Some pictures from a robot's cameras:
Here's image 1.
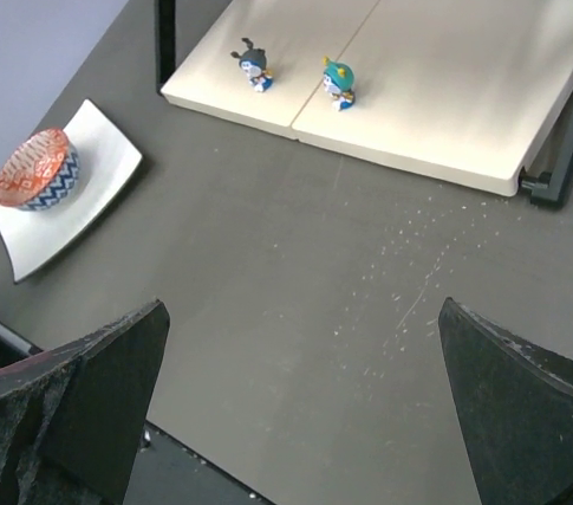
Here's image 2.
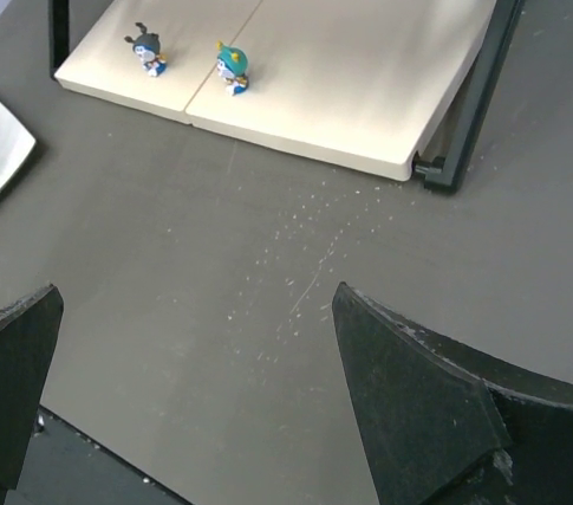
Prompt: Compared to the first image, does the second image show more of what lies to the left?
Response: no

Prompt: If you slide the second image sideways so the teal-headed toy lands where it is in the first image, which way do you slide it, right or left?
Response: right

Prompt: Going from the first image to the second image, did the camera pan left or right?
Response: right

